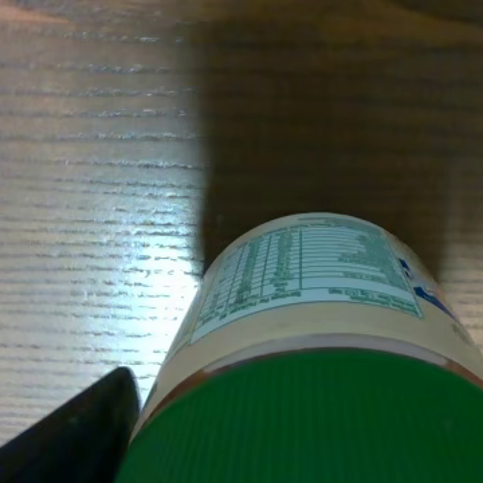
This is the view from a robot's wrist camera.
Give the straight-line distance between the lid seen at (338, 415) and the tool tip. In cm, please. My estimate: 4.4 cm.
